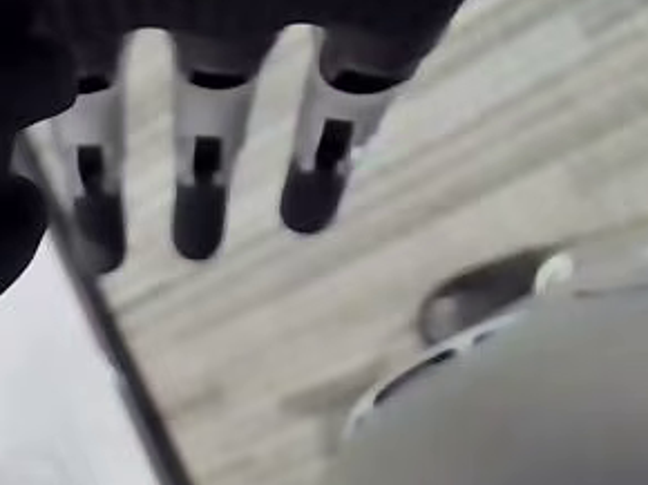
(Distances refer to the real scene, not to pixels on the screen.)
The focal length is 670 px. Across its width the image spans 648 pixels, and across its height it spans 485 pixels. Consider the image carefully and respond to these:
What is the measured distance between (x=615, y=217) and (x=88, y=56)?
518 mm

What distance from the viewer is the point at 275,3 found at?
9.3 centimetres

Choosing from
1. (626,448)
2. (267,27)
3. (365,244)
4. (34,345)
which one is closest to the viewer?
(267,27)

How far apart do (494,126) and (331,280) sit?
0.173 metres

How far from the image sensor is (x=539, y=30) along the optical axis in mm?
594

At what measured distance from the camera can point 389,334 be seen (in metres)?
0.591

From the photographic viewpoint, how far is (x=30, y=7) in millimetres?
56

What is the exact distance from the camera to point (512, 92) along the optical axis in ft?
1.944

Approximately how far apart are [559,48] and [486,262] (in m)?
0.168

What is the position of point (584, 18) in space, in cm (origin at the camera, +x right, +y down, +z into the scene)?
(18.7, -16.2, 58.8)

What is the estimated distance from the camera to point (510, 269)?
57.8 cm

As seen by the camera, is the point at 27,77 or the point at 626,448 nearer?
the point at 27,77

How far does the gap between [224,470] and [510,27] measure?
438 millimetres

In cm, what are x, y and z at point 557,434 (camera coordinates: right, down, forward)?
(4.8, 4.1, 15.0)

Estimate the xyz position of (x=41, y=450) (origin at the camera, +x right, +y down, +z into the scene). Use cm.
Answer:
(-20.1, 14.8, 44.5)

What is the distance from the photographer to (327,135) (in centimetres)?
16.9

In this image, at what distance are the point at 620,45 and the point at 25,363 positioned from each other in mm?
503

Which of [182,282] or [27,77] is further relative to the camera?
[182,282]

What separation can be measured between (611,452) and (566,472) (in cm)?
1.1

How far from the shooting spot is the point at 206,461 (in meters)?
0.609

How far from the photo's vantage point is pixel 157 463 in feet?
1.938

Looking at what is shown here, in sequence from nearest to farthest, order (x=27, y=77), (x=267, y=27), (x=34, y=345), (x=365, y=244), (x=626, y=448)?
(x=27, y=77) → (x=267, y=27) → (x=626, y=448) → (x=34, y=345) → (x=365, y=244)

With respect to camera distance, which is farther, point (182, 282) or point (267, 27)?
point (182, 282)
